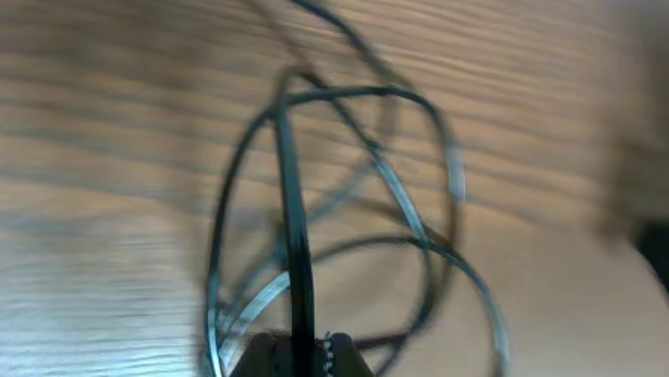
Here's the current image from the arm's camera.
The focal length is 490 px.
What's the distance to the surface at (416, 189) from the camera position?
25.9 cm
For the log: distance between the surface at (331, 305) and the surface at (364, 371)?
16.4 cm
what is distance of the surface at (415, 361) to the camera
25.9 cm
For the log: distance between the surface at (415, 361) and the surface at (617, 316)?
16.1 cm
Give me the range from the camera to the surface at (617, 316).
33.1 cm
